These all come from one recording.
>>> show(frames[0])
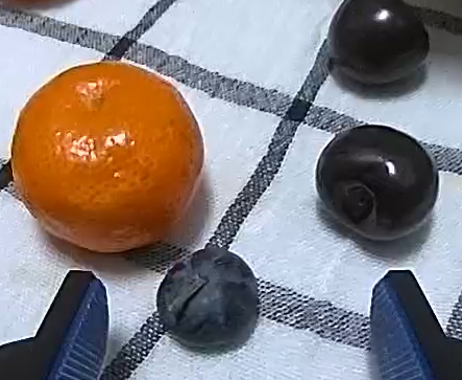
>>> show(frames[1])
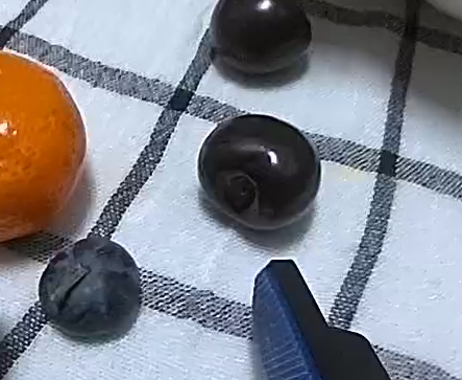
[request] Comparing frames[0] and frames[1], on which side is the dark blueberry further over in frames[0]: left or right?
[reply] right
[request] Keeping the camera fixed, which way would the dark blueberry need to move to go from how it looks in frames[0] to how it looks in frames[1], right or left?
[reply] left
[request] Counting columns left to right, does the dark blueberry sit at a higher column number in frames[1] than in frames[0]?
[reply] no
